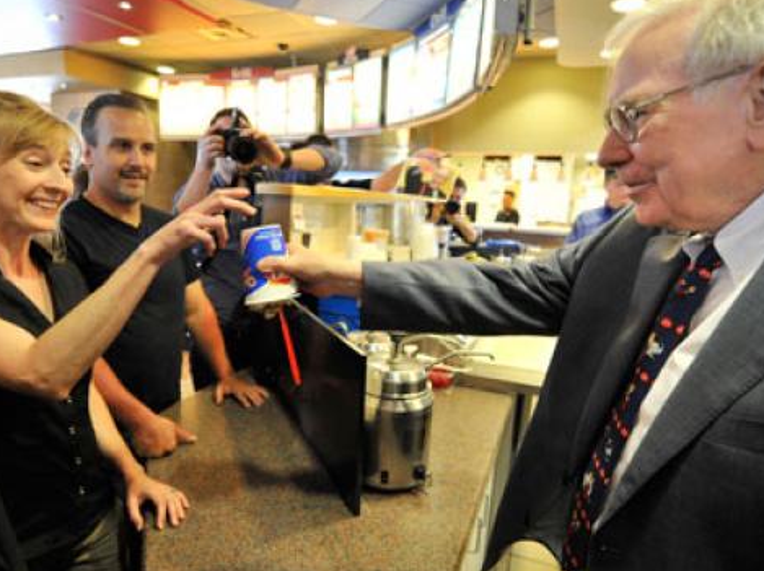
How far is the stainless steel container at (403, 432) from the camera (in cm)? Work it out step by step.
Opposite edges: (401, 356), (399, 492)
Physical span: about 30.8 cm
Span in pixels = sqrt((401 - 399)^2 + (492 - 356)^2) = 136 px
Focal length: about 510 px
Distance from the camera = focal length * physical span / span in pixels = 510 * 30.8 / 136 = 115.5 cm
